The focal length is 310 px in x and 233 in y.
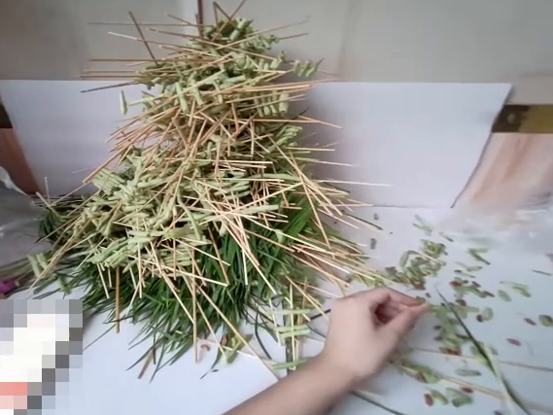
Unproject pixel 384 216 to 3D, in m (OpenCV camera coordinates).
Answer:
(0.242, 0.025, 0.766)

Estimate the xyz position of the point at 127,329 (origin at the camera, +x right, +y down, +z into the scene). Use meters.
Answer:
(-0.195, 0.210, 0.396)

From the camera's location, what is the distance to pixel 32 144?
0.674 meters

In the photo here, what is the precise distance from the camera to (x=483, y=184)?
76.8cm

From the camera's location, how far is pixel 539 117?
83.4 cm

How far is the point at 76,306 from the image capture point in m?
0.405

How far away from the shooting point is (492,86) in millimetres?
612

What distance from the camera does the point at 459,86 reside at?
0.610m

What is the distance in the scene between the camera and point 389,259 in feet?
1.960

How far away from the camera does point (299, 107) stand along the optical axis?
1.628 feet

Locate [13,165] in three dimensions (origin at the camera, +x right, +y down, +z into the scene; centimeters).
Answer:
(-69.5, -14.6, 71.6)

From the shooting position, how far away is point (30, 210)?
1.554 ft
